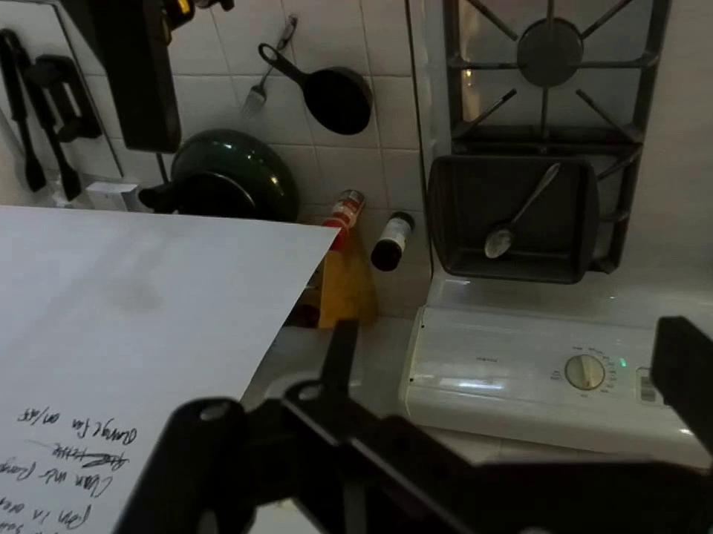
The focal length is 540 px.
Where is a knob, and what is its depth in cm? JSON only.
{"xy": [584, 366], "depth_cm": 80.9}
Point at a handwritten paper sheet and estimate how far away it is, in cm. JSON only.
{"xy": [108, 312], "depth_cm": 63.8}
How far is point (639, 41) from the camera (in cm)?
66.9
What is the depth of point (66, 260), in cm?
71.9
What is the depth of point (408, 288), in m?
1.019
